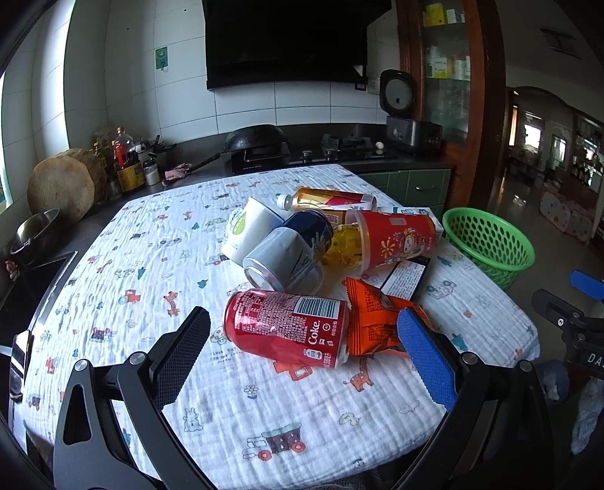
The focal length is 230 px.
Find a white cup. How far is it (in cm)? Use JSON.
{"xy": [250, 225], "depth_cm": 29.4}
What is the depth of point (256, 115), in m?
1.116
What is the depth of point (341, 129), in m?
1.275
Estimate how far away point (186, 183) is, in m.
0.767
